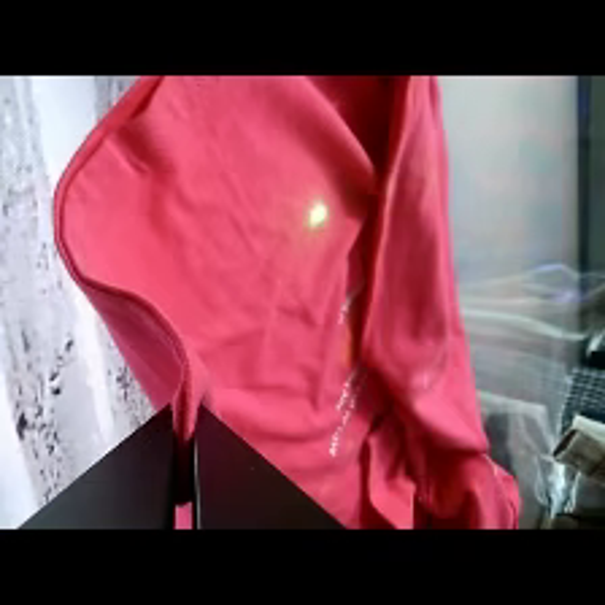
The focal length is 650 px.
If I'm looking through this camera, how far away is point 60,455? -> ~0.246 m.
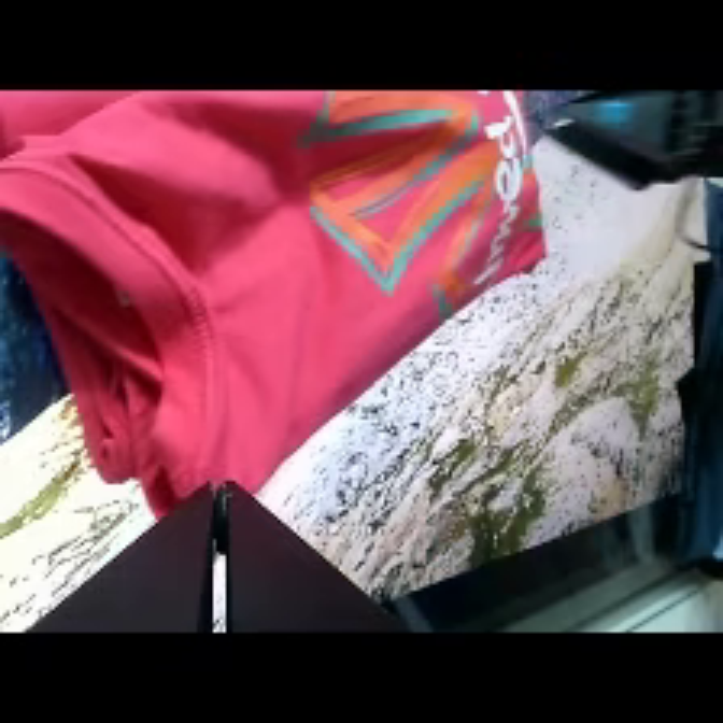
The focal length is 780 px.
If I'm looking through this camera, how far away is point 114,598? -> ~0.106 m.
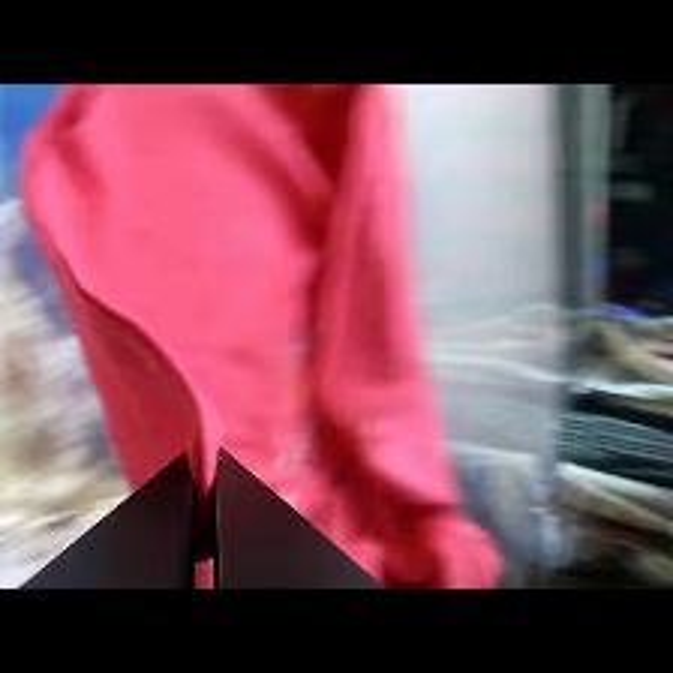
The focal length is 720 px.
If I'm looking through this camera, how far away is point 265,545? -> ~0.112 m.
